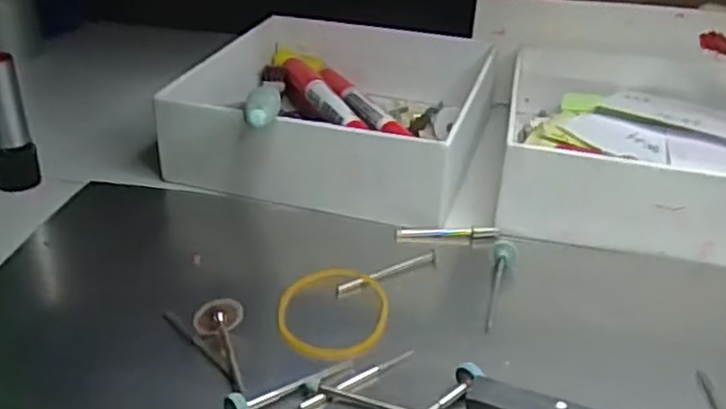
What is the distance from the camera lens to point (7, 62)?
311 millimetres

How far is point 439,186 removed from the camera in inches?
11.77

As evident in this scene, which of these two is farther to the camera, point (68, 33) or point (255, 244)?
point (68, 33)

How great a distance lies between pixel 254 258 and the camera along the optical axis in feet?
1.093

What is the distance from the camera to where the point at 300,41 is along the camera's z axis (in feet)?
1.400

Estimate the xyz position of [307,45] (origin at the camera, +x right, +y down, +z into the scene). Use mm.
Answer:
(-33, -92, 434)

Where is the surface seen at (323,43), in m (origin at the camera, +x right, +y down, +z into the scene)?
(-0.023, -0.092, 0.427)

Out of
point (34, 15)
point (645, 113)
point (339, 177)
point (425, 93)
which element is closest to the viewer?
point (339, 177)

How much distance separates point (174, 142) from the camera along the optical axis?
329mm

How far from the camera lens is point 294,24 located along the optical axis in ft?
1.397

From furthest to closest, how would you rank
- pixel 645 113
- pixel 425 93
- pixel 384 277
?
1. pixel 425 93
2. pixel 645 113
3. pixel 384 277

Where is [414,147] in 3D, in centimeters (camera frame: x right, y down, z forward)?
(2.0, -2.3, 29.6)

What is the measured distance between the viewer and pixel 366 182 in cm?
31.0

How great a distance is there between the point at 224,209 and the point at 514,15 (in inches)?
7.60

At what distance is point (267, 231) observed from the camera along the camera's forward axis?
1.083 feet

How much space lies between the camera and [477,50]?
409 millimetres

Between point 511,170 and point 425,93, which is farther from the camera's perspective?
point 425,93

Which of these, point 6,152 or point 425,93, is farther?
point 425,93

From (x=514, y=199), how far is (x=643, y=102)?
12.5 centimetres

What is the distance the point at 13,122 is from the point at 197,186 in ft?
0.269

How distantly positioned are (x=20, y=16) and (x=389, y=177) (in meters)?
0.289

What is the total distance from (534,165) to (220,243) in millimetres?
142

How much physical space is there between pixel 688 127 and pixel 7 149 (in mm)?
309
